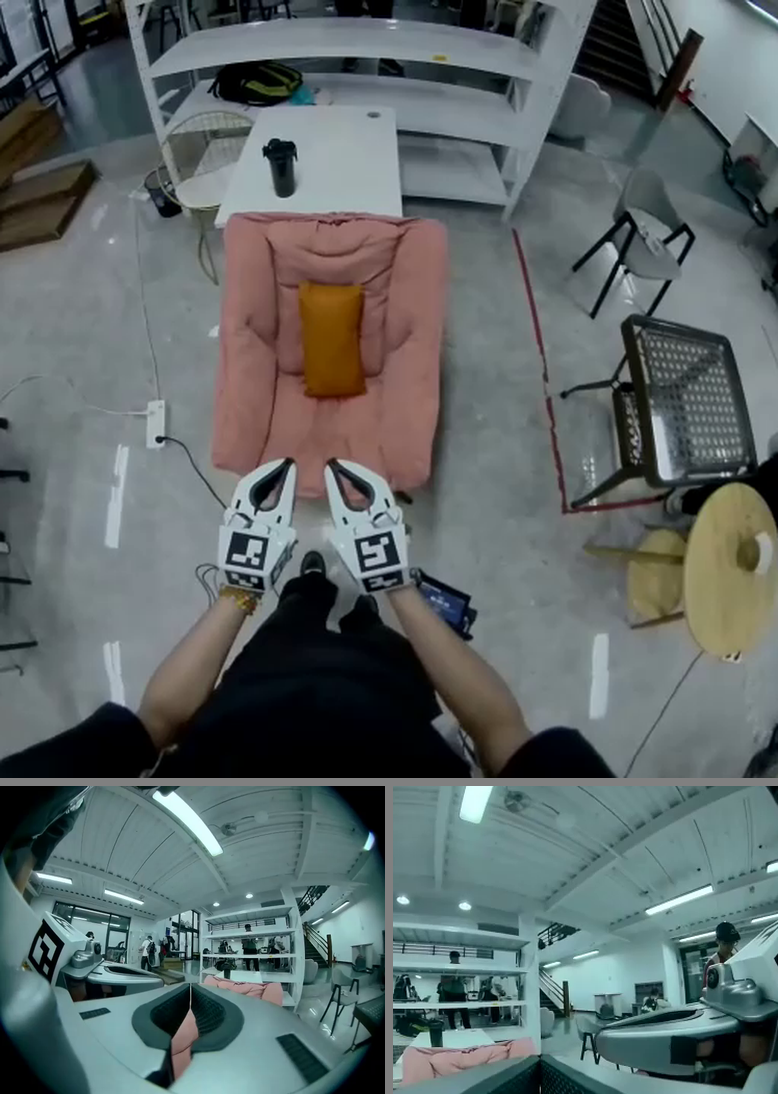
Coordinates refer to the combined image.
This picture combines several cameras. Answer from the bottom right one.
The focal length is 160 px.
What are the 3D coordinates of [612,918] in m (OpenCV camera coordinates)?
(0.698, -0.543, 4.181)

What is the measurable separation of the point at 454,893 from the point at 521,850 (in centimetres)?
125.8

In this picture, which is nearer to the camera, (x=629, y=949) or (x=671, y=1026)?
(x=671, y=1026)

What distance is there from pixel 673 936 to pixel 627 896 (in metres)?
2.868

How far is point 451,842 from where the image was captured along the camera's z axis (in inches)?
54.85

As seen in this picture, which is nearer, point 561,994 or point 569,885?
point 569,885

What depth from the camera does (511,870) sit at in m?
2.163

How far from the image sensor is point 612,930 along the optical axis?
439.6 centimetres

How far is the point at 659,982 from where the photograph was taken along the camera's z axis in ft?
14.284

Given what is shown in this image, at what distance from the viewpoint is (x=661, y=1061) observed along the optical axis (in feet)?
0.279

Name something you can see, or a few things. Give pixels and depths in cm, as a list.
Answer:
- pink seat [457,1060]: 40.1 cm

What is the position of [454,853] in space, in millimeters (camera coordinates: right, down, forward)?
(-1575, -1241, 1554)

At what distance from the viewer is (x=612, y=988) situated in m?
5.075

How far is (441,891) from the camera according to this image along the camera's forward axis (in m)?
1.799

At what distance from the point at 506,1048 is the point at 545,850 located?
223.7 cm

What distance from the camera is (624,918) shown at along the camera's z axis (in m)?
4.256

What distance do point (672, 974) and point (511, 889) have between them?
491.5 cm

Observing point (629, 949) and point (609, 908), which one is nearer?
point (609, 908)
